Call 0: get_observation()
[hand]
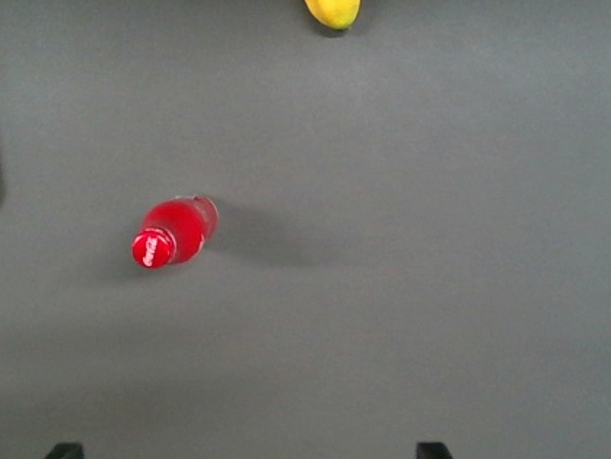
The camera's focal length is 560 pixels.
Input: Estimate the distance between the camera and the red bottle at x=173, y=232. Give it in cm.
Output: 40.6 cm
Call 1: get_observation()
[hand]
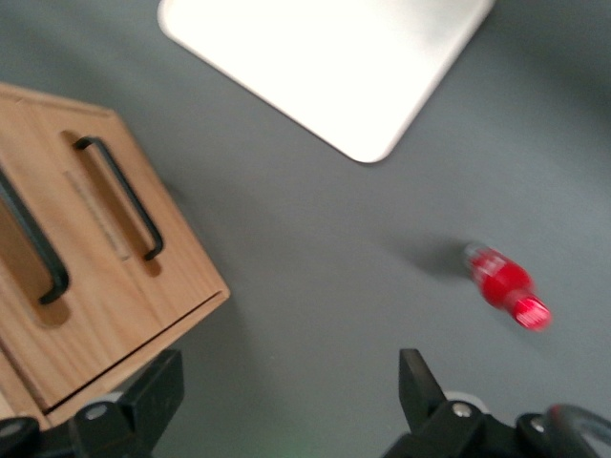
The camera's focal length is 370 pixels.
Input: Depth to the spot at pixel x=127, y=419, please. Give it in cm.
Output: 10.4 cm
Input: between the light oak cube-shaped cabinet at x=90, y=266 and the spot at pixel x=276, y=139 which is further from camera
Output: the spot at pixel x=276, y=139
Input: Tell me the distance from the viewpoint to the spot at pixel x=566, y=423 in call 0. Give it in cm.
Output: 63.0 cm
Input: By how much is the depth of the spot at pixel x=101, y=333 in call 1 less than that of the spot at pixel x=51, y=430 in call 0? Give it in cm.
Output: 23.8 cm
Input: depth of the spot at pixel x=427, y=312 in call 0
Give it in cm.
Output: 59.7 cm
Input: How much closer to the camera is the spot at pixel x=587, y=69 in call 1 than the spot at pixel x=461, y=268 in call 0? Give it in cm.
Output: 16.1 cm
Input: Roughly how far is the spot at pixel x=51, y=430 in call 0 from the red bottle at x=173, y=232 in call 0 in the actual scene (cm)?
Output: 33.2 cm
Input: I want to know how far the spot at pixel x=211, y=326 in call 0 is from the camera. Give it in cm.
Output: 58.2 cm
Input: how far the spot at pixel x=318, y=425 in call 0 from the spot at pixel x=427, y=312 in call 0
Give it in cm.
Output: 17.2 cm
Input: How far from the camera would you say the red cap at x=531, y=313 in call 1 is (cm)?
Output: 33.2 cm
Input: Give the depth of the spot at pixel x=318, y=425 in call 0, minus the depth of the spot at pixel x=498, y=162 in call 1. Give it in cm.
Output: 13.8 cm
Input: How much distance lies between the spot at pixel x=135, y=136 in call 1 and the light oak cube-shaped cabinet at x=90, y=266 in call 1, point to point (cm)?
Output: 26.8 cm
